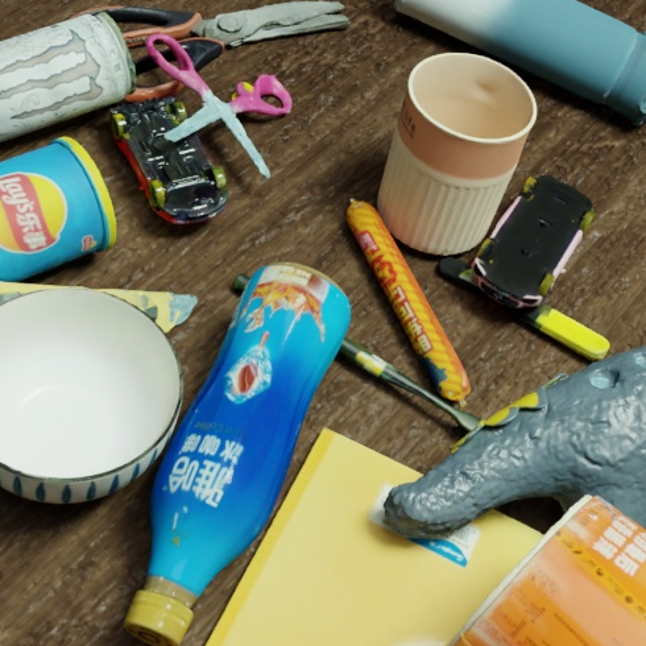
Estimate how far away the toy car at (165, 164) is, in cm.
77.3
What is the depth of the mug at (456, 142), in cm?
79.1
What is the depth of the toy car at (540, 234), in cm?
80.5
